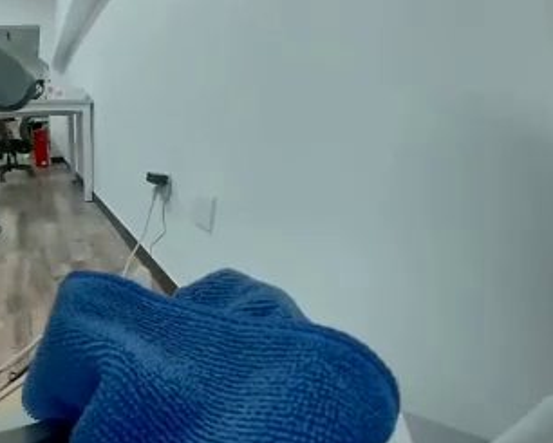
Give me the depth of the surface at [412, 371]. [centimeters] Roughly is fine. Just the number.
36
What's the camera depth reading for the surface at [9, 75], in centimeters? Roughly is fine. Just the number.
8
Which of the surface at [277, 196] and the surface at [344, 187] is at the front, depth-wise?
surface at [344, 187]
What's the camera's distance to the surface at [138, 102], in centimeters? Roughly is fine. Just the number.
99
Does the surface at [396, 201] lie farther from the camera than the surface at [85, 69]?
No.
